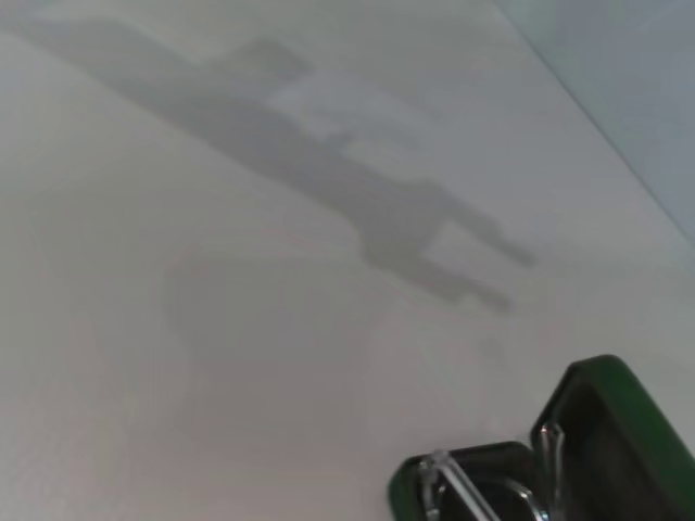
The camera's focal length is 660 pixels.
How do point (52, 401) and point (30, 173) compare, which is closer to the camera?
point (52, 401)
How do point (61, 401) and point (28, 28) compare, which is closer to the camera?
point (61, 401)
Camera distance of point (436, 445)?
approximately 28.5 centimeters
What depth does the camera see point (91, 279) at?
approximately 28.2 centimeters
